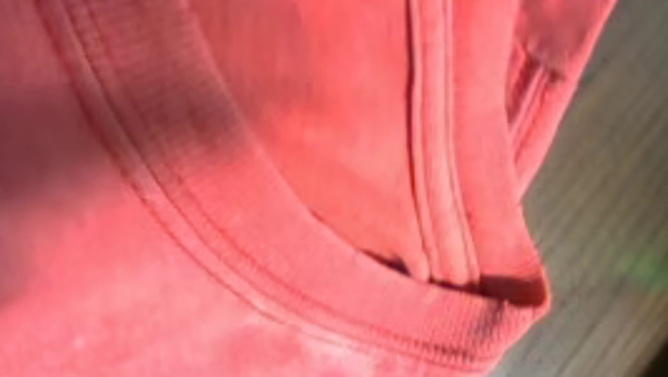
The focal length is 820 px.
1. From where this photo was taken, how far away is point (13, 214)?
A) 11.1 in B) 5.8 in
B
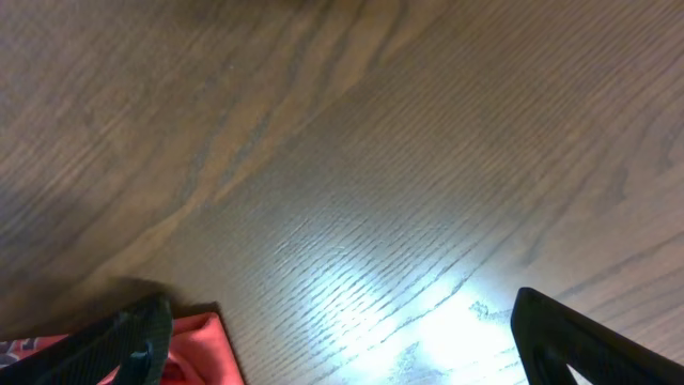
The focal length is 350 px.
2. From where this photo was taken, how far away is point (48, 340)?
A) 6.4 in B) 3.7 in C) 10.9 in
C
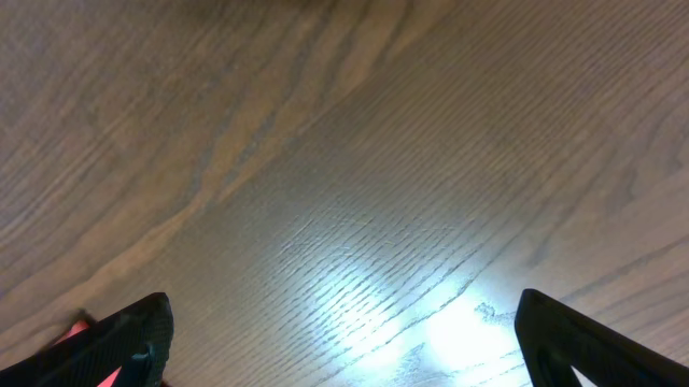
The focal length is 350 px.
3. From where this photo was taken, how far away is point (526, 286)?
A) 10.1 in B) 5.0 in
A
